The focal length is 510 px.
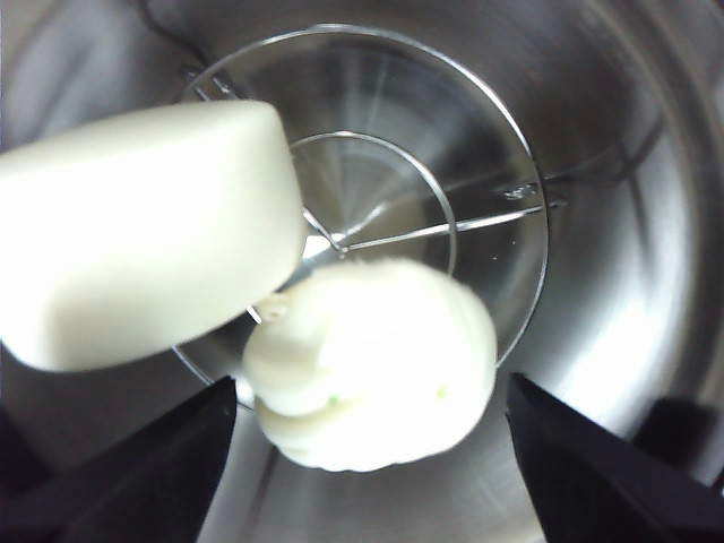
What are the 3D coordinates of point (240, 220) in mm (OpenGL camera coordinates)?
(-25, 10, -97)

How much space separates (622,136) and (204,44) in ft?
0.410

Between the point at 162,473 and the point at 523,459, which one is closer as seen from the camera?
the point at 162,473

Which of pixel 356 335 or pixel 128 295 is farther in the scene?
pixel 356 335

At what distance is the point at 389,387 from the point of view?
11.4cm

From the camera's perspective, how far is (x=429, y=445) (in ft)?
0.400

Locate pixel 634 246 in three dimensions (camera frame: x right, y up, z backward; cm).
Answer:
(7.1, 0.6, -13.9)

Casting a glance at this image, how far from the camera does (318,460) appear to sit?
0.114 metres

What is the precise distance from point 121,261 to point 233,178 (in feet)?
0.082

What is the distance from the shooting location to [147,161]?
0.289 ft

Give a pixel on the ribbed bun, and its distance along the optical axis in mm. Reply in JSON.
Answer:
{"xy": [373, 361], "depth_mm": 113}

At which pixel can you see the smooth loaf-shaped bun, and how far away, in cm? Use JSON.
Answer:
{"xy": [137, 249], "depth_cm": 8.7}

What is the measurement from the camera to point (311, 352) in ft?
0.370

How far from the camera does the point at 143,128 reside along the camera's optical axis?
3.65 inches

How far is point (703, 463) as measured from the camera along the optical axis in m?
0.108

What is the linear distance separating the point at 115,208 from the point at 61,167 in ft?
0.035

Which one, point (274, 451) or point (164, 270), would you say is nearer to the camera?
point (164, 270)

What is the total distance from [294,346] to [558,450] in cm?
5.8

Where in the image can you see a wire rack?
(498, 205)

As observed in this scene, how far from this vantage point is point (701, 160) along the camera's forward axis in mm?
122
